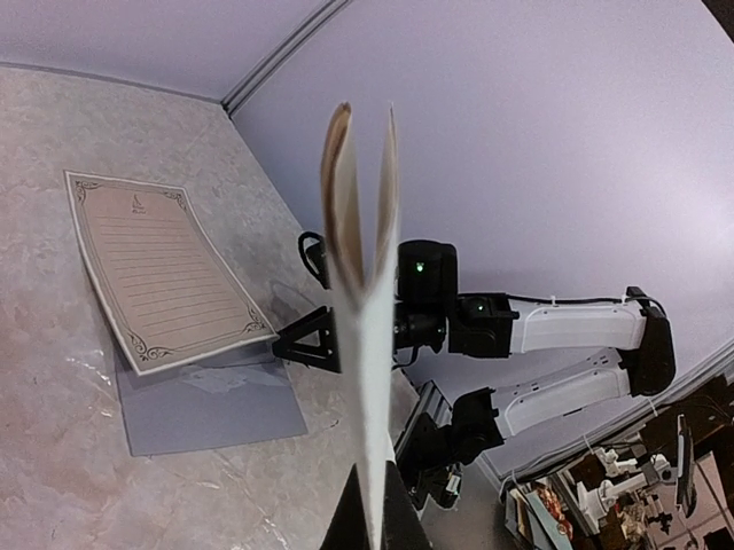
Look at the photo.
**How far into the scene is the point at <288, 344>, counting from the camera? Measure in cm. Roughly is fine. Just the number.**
44

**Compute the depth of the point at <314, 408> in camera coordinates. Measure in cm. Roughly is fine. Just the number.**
48

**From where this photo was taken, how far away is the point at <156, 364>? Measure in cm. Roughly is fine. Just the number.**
31

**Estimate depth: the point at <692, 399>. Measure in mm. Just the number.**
590

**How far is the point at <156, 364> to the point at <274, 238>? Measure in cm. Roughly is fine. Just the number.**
35

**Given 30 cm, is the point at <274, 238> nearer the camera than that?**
No

